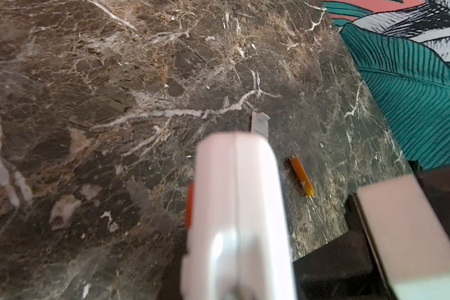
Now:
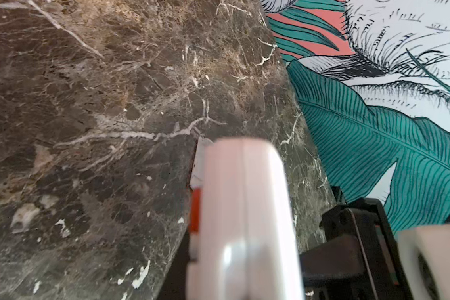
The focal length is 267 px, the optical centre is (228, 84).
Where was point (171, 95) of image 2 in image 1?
[216, 67]
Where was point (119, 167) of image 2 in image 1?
[166, 150]
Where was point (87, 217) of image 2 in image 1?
[135, 207]
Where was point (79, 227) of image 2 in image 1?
[127, 220]
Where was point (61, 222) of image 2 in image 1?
[107, 215]
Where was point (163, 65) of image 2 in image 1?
[203, 35]
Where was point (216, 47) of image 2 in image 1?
[259, 14]
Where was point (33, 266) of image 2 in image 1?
[80, 266]
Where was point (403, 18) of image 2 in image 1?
out of view
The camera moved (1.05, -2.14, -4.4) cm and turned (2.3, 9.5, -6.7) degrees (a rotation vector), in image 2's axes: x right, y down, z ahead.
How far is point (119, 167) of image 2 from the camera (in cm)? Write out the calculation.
Match in image 1: (166, 150)
Lens distortion: small, but non-square pixels can throw off triangulation
Depth by eye ≈ 23.4 cm
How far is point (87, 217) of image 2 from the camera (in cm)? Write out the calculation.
Match in image 1: (135, 207)
Lens distortion: small, but non-square pixels can throw off triangulation
Depth by eye ≈ 20.0 cm
